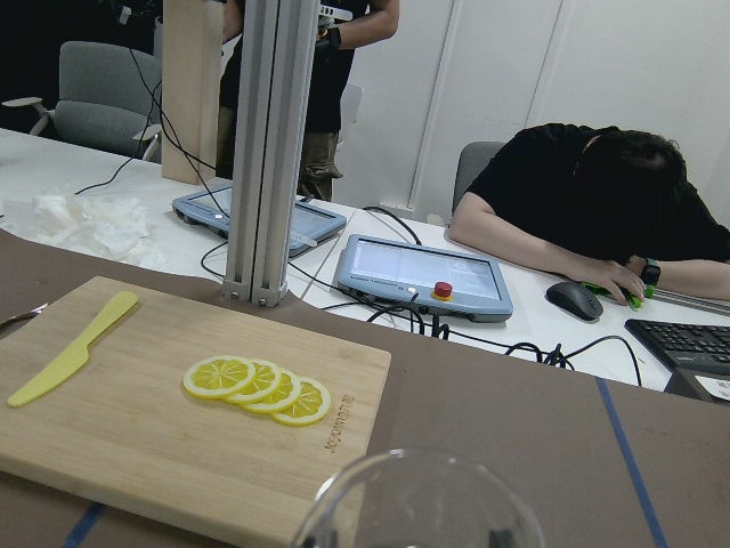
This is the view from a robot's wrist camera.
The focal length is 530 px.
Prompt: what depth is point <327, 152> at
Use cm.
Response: 163.0

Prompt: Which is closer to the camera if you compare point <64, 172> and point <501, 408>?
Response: point <501, 408>

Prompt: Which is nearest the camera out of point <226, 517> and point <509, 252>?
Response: point <226, 517>

